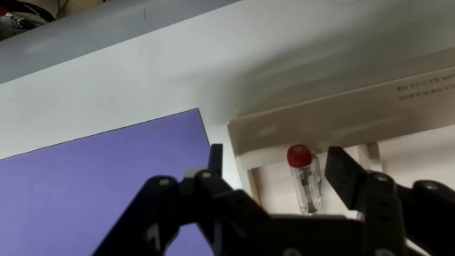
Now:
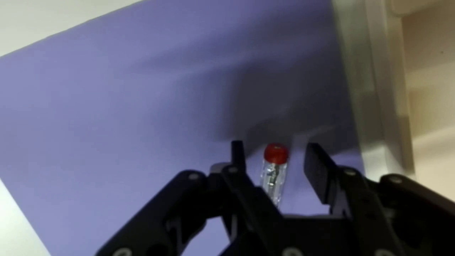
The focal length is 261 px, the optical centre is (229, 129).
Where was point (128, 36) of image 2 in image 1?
[68, 159]
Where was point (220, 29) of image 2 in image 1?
[135, 158]
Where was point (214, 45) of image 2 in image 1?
[130, 168]
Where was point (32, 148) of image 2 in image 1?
out of view
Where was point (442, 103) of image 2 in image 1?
hidden
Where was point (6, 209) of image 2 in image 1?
out of view
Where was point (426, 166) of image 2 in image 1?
out of view
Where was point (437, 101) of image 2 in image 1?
hidden
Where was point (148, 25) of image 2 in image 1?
[83, 152]
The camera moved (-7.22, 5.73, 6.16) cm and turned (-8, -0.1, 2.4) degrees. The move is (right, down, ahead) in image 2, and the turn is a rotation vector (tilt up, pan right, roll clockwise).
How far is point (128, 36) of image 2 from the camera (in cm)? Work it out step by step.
In image 1: (68, 159)
Lens distortion: small
Without the rotation = (68, 159) rotated by (8, 0.1, -2.4) degrees = (71, 129)
Shift in y = 129 - 36 = 93 px
Pixels from centre = 129 - 129 = 0 px
Depth = (focal length * move down - pixels from centre * move ahead) / shift = (261 * 5.73 - 0 * 6.16) / 93 = (1495.53 - 0) / 93 = 1495.53 / 93 = 16.1 cm
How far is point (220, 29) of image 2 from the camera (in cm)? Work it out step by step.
In image 1: (135, 158)
Lens distortion: small
Without the rotation = (135, 158) rotated by (8, 0.1, -2.4) degrees = (137, 125)
Shift in y = 125 - 29 = 96 px
Pixels from centre = 125 - 129 = -4 px
Depth = (focal length * move down - pixels from centre * move ahead) / shift = (261 * 5.73 - (-4) * 6.16) / 96 = (1495.53 - (-24.64)) / 96 = 1520.17 / 96 = 15.8 cm
